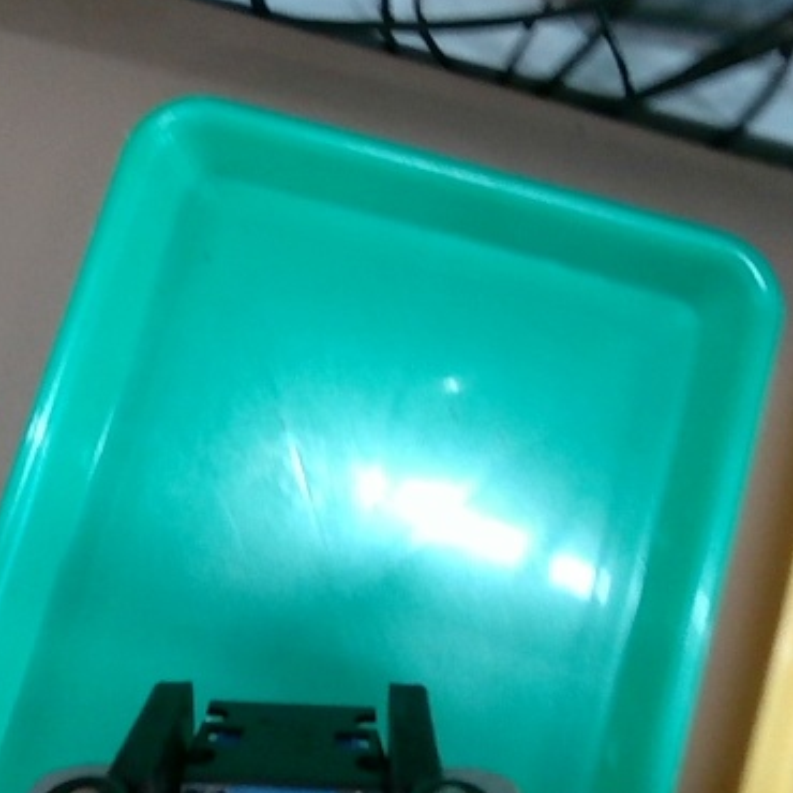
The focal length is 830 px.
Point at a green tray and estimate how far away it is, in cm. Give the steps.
Pixel: (393, 414)
Endpoints: (24, 440), (714, 613)
Size in pixels = √((714 − 24)² + (613 − 440)²) = 711 px
Physical size ≈ 24.9 cm
Depth = focal length × physical size ÷ size in pixels = 830 × 24.9 ÷ 711 = 29.1 cm
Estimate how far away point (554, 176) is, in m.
0.333
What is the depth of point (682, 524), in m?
0.301
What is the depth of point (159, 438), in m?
0.320
